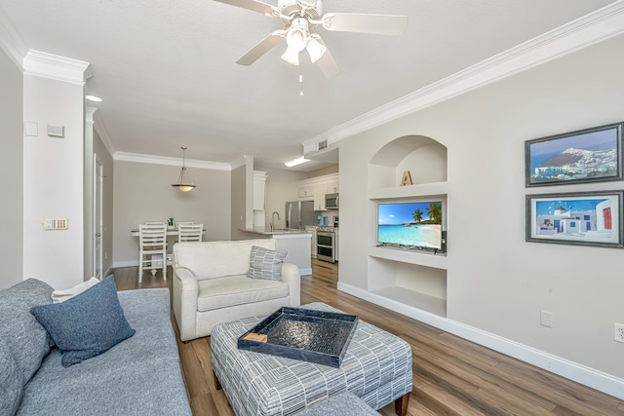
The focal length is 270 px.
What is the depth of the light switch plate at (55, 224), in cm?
247.1
